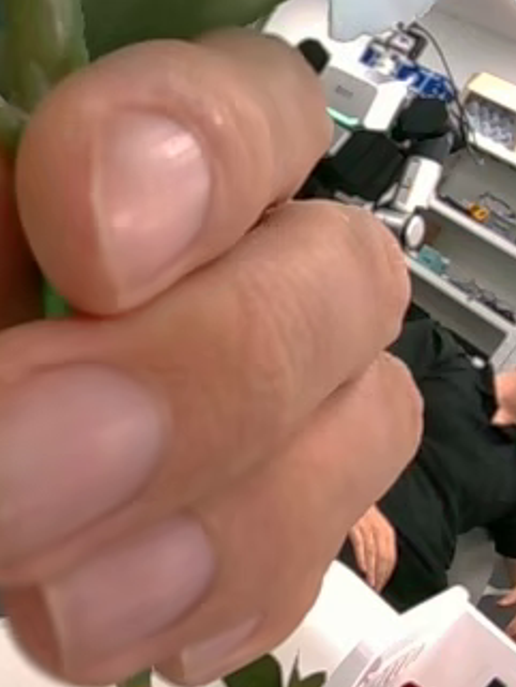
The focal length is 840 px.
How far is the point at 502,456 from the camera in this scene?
151.4 centimetres

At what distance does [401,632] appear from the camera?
637 mm

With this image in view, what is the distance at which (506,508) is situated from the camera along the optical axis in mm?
1522

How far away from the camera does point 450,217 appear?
5.542 metres

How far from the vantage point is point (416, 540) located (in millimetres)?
1393

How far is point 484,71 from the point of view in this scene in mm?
5869
